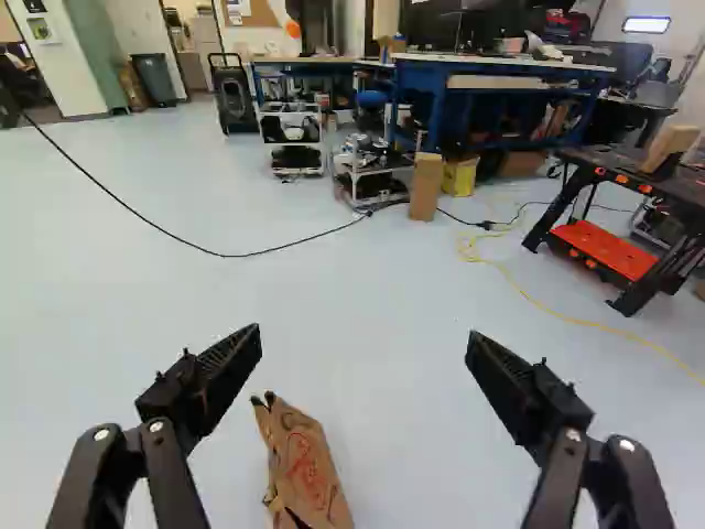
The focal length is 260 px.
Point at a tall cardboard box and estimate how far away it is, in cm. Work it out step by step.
Location: (426, 185)
Edges: (421, 220), (430, 153)
Span in pixels = √((430 − 421)² + (220 − 153)²) = 68 px
True span ≈ 45.2 cm
Depth = focal length × true span / span in pixels = 260 × 45.2 / 68 = 172.8 cm
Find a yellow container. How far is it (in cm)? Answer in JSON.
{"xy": [462, 177], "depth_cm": 218.9}
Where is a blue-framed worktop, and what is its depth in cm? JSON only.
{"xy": [496, 68], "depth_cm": 146.7}
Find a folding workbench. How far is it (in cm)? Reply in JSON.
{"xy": [639, 177], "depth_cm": 88.5}
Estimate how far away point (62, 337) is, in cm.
112.4
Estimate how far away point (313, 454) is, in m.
0.721
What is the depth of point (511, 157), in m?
2.532
